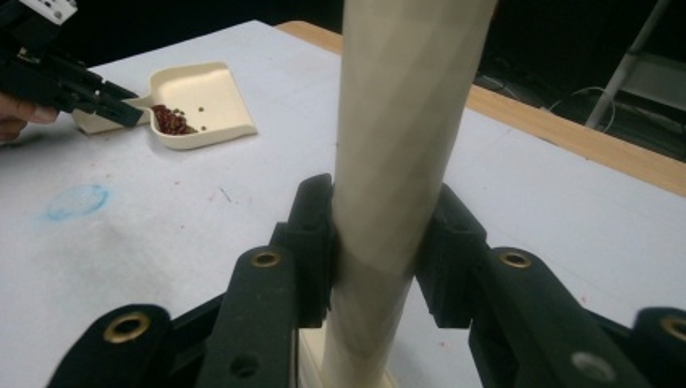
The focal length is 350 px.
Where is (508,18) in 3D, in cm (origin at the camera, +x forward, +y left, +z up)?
(170.8, -81.4, 85.8)

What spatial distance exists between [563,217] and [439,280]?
0.273 meters

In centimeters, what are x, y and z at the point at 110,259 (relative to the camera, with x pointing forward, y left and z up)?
(26.9, 17.8, -5.1)

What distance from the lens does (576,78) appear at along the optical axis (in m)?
1.484

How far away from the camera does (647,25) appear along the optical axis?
1.173m

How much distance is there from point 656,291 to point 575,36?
156.9 cm

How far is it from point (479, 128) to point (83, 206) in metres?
0.402

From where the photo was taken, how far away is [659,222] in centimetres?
29.0

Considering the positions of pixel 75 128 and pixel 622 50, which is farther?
pixel 622 50

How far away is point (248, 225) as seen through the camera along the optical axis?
0.962 ft

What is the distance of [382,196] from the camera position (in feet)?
0.236

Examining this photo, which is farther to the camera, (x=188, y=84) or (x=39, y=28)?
(x=188, y=84)

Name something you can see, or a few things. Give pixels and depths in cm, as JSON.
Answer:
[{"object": "dustpan", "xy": [206, 97], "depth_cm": 44.7}]

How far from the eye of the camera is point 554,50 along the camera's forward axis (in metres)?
1.538

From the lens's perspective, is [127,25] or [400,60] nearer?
[400,60]

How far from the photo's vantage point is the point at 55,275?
259 mm

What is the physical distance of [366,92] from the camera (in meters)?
0.061

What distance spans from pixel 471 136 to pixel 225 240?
0.273 m
